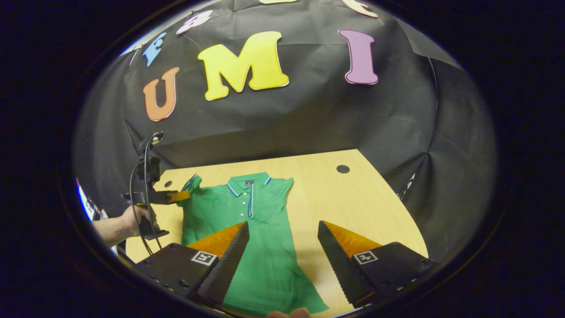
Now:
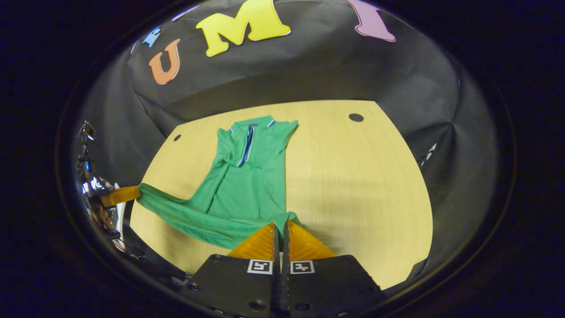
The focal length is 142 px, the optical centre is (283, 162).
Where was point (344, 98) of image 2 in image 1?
[330, 150]
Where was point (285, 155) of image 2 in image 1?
[286, 211]
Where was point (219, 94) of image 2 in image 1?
[214, 144]
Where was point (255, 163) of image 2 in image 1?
[259, 218]
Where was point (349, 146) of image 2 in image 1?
[341, 197]
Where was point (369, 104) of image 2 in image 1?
[352, 152]
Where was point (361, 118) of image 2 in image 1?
[347, 169]
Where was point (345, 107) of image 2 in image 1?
[332, 159]
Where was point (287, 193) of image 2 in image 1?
[294, 244]
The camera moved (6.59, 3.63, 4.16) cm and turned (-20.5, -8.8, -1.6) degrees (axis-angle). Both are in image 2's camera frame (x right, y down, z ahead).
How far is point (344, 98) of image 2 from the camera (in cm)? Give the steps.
Same point in image 1: (330, 150)
Lens distortion: too large to triangulate
Depth by eye ≈ 50.7 cm
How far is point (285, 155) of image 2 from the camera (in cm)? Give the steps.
Same point in image 1: (286, 211)
Lens distortion: too large to triangulate
Depth by eye ≈ 37.5 cm
